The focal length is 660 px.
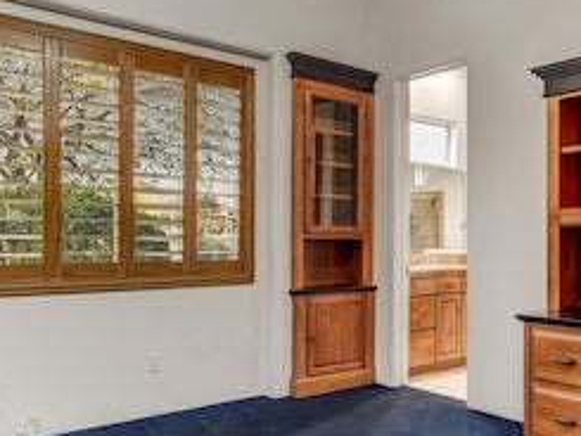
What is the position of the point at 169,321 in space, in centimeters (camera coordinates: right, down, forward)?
(-73, 65, 425)

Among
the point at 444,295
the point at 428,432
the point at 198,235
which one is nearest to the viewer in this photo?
the point at 428,432

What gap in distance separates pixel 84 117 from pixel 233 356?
1.79 m

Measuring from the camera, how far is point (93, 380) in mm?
3971

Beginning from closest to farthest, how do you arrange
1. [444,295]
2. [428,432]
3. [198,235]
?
[428,432] → [198,235] → [444,295]

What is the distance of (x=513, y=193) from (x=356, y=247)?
1.44m

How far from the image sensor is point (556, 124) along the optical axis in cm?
326

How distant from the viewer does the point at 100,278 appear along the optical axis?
13.1 feet

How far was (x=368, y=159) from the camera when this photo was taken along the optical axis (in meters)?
4.92

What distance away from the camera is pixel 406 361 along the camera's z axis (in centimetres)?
487

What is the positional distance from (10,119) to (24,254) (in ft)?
2.38

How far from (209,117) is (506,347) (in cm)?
240

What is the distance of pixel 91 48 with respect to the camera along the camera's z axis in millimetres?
3976

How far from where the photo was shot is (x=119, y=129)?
159 inches

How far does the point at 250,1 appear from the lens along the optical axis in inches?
178

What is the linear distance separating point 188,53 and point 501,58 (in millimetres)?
1988

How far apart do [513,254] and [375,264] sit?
1.28 metres

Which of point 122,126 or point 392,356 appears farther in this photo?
point 392,356

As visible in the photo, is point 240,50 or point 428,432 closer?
point 428,432

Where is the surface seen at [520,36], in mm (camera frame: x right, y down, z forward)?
(1427, -1115, 3925)

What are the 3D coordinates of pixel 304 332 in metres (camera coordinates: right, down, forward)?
(0.12, 0.80, 4.58)

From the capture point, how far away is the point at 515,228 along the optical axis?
3881 mm
